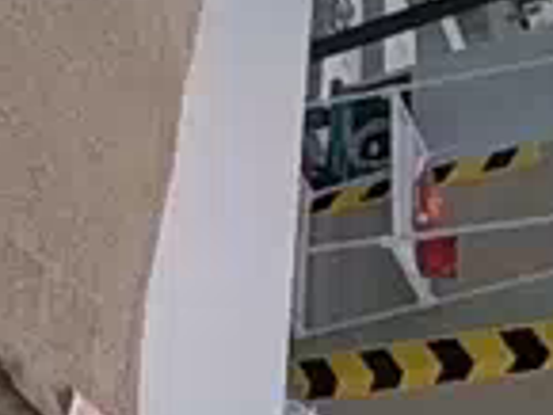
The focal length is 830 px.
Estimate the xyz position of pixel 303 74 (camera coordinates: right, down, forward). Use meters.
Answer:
(0.018, -0.101, 0.639)

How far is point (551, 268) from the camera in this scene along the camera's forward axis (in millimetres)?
2235

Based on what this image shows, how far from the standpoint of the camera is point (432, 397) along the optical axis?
2.317 metres

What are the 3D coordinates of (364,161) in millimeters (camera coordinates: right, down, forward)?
(286, -150, 2831)

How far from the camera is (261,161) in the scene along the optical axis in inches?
20.80

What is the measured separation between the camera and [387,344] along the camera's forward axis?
229.7 cm

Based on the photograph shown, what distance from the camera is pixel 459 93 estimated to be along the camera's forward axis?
2.806 meters

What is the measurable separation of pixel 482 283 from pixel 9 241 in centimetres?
211.6

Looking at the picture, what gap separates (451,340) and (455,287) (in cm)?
15.6

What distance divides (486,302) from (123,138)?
2001 millimetres

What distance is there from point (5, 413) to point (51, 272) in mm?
59

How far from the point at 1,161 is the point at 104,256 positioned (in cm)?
6.6

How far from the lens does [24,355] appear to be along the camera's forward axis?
27.1 cm

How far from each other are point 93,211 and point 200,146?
121mm

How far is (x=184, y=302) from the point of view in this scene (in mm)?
399

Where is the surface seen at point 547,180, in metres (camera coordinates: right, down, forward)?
(0.761, -0.072, 2.427)

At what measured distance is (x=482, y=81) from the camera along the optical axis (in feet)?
9.158

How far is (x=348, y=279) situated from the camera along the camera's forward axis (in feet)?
8.152
